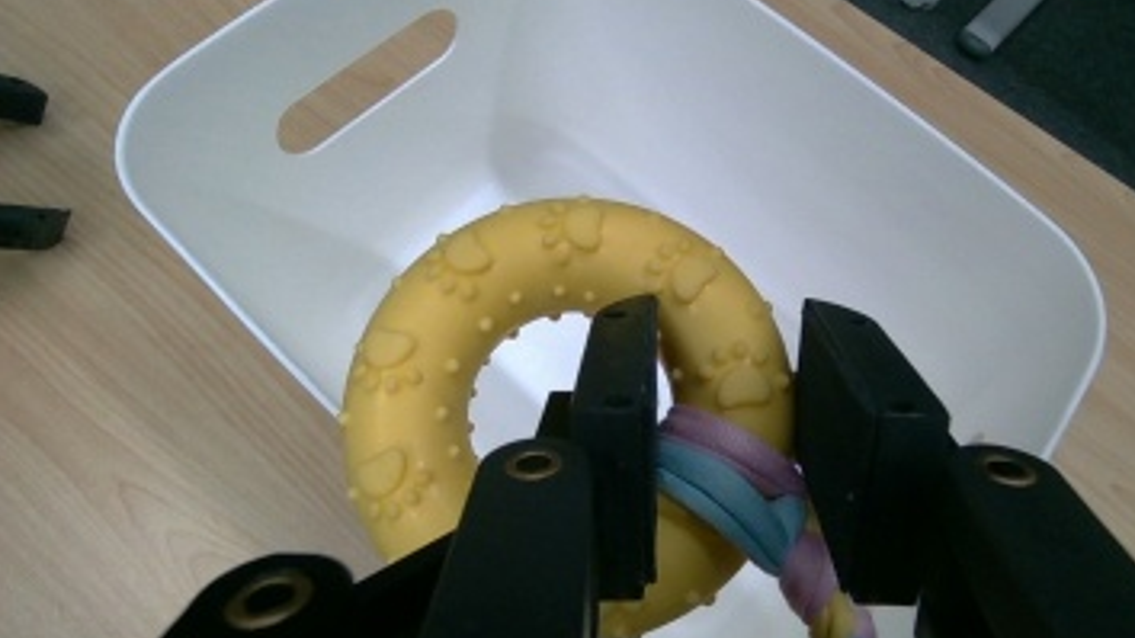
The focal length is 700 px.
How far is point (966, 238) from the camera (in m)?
0.239
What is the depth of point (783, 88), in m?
0.252
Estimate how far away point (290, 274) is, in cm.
28.7
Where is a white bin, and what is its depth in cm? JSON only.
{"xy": [1021, 238], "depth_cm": 22.0}
